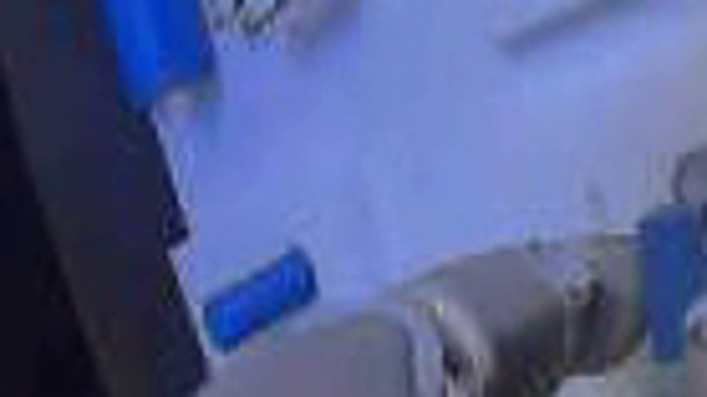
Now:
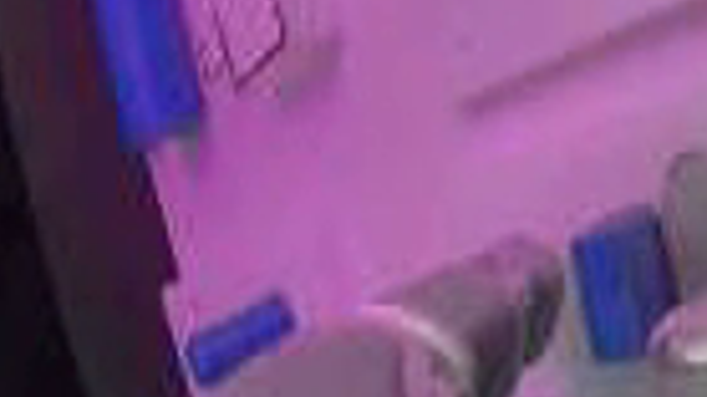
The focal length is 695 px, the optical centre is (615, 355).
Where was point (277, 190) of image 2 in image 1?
[296, 139]
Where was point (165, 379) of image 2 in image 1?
[179, 344]
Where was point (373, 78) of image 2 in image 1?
[403, 16]
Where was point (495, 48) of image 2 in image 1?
out of view
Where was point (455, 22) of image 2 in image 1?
out of view
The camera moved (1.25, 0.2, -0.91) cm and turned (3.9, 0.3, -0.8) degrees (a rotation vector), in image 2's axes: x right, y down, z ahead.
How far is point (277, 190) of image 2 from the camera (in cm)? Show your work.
Match in image 1: (296, 139)
Lens distortion: too large to triangulate
Depth ≈ 22.2 cm
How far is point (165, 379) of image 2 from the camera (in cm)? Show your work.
Match in image 1: (179, 344)
Lens distortion: too large to triangulate
Depth ≈ 34.7 cm
